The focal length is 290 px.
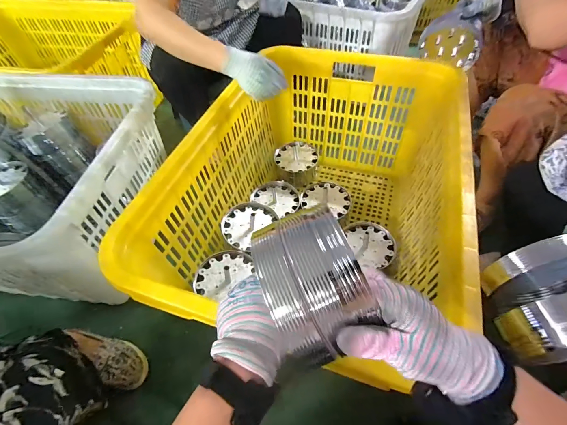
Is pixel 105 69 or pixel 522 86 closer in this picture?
pixel 522 86

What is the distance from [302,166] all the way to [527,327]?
2.557ft

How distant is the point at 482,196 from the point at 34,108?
1359 millimetres

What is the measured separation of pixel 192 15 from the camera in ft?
2.861

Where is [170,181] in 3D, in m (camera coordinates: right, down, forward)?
(-0.231, -0.063, 0.591)

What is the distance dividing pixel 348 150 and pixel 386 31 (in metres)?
0.489

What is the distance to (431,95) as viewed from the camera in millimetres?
843

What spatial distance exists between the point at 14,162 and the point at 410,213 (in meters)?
1.205

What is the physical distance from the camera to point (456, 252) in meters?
0.454

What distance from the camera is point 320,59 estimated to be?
2.916ft

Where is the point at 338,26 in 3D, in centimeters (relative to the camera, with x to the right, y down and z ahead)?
(22.0, -74.4, 115.7)

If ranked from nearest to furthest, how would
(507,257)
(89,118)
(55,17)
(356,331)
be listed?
1. (356,331)
2. (507,257)
3. (89,118)
4. (55,17)

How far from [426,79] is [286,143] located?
0.505m

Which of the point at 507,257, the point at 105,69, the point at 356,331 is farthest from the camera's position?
the point at 105,69

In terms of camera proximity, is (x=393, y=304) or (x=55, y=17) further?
(x=55, y=17)

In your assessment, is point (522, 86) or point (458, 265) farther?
point (522, 86)

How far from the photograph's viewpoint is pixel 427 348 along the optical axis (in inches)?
9.15

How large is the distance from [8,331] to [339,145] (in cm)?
110.2

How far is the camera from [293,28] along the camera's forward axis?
99.0 centimetres

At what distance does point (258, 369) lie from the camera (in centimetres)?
25.9

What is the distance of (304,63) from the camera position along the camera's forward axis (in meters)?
0.903

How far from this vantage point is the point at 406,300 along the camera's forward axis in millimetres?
246

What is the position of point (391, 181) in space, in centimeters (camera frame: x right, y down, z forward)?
(40.3, -11.6, 108.2)
